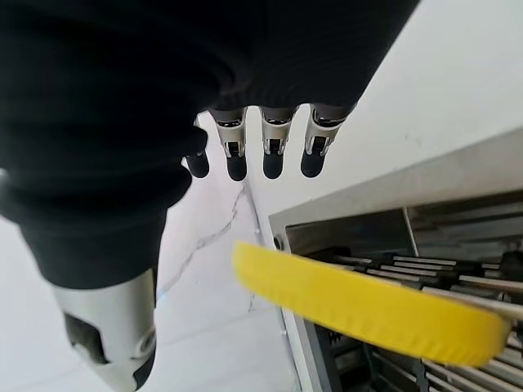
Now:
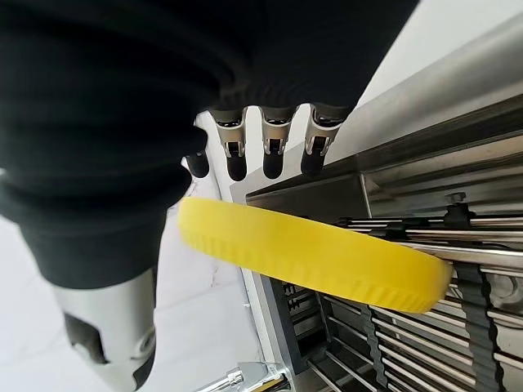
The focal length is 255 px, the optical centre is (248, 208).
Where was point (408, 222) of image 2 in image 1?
[460, 267]
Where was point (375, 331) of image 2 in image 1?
[425, 373]
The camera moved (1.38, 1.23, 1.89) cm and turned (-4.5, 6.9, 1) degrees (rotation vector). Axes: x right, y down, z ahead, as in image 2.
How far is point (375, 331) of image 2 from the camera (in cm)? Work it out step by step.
Match in image 1: (425, 373)
Lens distortion: small
Corrected for the turn = (425, 373) rotated by (4.5, -6.9, -1) degrees = (379, 333)
Parallax in x = 379 − 375 = 4 px, too small to triangulate
Depth by eye ≈ 25.4 cm
